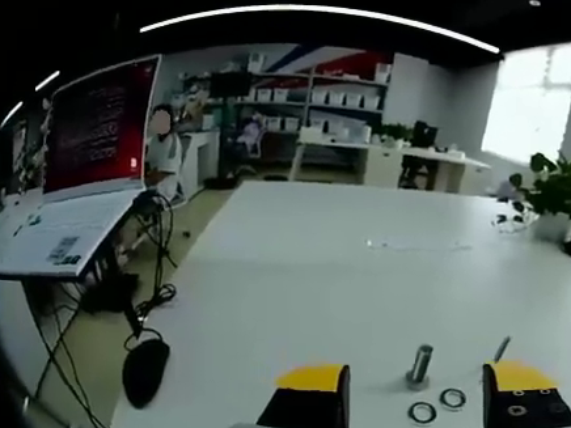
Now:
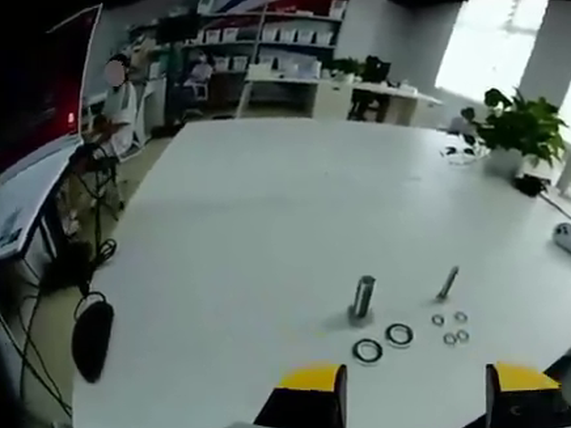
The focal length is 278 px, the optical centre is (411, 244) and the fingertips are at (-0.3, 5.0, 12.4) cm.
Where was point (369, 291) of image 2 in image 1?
[427, 358]
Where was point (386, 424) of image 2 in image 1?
out of view
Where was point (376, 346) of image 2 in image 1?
[430, 409]
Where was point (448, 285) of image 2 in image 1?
[500, 353]
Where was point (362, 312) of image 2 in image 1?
[419, 377]
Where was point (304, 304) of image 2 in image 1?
[363, 367]
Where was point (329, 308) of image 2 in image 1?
[387, 372]
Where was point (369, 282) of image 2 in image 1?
[428, 350]
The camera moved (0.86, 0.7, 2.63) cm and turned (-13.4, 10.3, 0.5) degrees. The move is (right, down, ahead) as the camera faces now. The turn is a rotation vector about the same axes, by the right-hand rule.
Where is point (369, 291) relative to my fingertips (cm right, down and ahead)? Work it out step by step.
In image 1: (427, 358)
Lens distortion: small
With the camera's turn undone = (427, 358) rotated by (13.4, -10.3, -0.5) degrees = (378, 288)
Parallax in x = 378 - 369 = 9 px, too small to triangulate
Depth ≈ 30.4 cm
Right of the camera = (x - centre x) * depth / focal length = (369 - 411) * 30.4 / 278 = -4.6 cm
Down from the camera = (y - centre y) * depth / focal length = (291 - 244) * 30.4 / 278 = 5.1 cm
From the fingertips = (right, down, depth) - fingertips = (-4.6, 5.1, 30.4) - (-0.3, 5.0, 12.4) = (-4.3, 0.1, 18.0) cm
If I closed now, would that point be between the fingertips? no
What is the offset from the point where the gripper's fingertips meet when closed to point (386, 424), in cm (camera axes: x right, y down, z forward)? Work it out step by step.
In image 1: out of view, so can't triangulate
Depth ≈ 23.6 cm
Right of the camera ≈ -2.5 cm
Down from the camera ≈ 18.1 cm
From the fingertips = (right, down, depth) - fingertips = (-2.5, 18.1, 23.6) - (-0.3, 5.0, 12.4) = (-2.2, 13.1, 11.2) cm
If I closed now, would that point be between the fingertips? no
